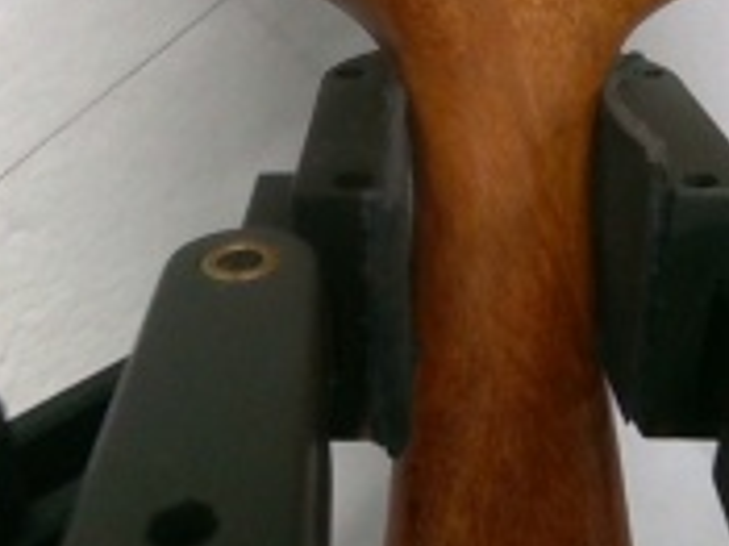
Q1. From the viewpoint of this shot, is the spot at (152, 185) under 8 cm away?
A1. No

Q2. Seen from the camera, which is farther off, the spot at (639, 531) or the spot at (272, 331)?
A2. spot at (639, 531)

Q3. What is the Euclidean distance between the spot at (272, 331) and the spot at (139, 60)? Answer in cm. Just the number.
A3. 10.3

Q4. How much is the distance from the spot at (197, 172) to the spot at (510, 60)? Answer in cm. Just the number.
A4. 7.5

Q5. The spot at (639, 531) from the spot at (35, 256), distance? Answer in cm. Just the number.
A5. 10.7

Q6. Which of the spot at (197, 172) and the spot at (510, 60) is at the greater distance from the camera?
A6. spot at (197, 172)

Q7. Could you estimate how far the spot at (139, 60) is from the camera? Answer in cm. Just the number.
A7. 15.8

Q8. How far into the scene is the spot at (35, 256), counting from the camera? Answer in cm. Just the number.
A8. 15.0

